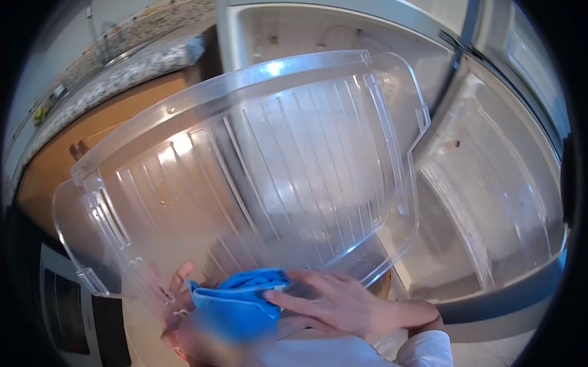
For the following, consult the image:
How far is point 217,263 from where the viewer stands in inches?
18.76

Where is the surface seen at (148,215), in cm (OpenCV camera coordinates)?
(-17.3, 3.9, 17.2)

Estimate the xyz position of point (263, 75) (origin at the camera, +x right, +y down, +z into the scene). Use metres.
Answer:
(-0.030, -0.110, 0.167)

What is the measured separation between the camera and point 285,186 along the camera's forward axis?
1256 mm

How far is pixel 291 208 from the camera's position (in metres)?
1.338

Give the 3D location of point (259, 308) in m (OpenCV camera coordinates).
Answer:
(-0.044, 0.163, 0.202)

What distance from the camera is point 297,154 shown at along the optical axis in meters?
1.058

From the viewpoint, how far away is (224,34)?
0.739ft

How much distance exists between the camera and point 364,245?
0.313m

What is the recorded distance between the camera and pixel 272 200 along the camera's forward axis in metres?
1.396

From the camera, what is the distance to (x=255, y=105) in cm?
101.9

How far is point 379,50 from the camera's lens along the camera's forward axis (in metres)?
0.499
